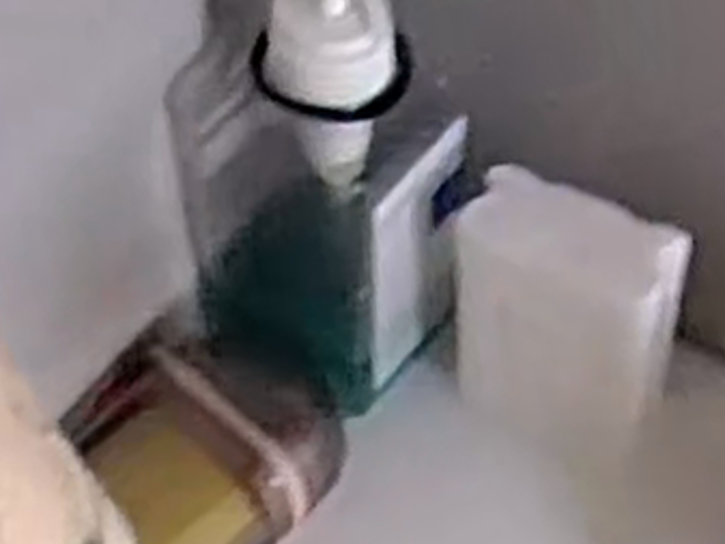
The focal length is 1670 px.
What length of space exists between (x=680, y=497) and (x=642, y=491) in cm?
1.4

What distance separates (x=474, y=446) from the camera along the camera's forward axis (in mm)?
585

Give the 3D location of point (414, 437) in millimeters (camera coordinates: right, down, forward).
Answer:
(18, 58, 581)

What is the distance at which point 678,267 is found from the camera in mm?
496

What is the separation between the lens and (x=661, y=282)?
49.2cm

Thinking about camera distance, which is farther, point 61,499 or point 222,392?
point 222,392

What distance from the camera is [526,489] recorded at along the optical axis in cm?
58.6

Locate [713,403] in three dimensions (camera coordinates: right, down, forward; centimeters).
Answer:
(12.1, 4.5, 57.4)

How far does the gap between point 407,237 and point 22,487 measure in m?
0.201

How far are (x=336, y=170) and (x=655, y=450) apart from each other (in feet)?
0.485

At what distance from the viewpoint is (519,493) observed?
1.922ft

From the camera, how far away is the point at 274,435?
0.549 m

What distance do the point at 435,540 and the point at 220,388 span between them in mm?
97

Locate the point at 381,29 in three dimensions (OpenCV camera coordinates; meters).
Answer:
(0.006, -0.070, 0.486)

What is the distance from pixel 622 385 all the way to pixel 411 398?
0.295 ft

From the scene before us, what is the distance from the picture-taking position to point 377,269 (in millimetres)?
518

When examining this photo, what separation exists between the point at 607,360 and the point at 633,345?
13mm

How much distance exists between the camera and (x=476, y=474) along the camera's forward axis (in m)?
0.586

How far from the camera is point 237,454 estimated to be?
526 mm

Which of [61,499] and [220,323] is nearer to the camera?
[61,499]
